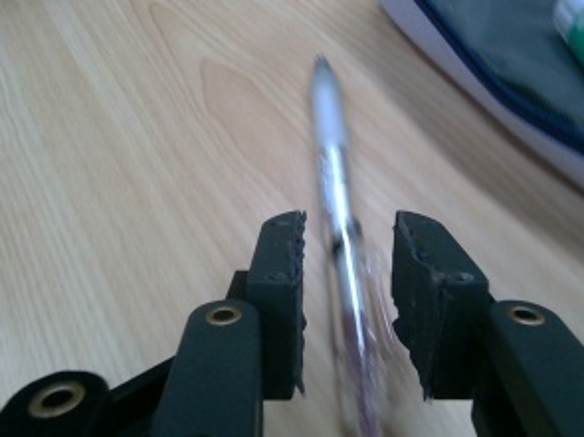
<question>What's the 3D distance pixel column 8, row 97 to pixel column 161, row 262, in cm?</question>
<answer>About 11.5 cm.</answer>
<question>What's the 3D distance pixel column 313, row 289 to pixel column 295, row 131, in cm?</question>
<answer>About 7.2 cm.</answer>
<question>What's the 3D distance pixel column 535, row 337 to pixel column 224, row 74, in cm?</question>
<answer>About 16.0 cm.</answer>
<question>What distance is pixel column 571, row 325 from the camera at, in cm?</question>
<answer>11.5 cm from the camera.</answer>
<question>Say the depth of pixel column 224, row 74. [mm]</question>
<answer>Estimated at 185 mm.</answer>
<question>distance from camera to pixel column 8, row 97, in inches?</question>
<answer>Roughly 7.4 in from the viewpoint.</answer>
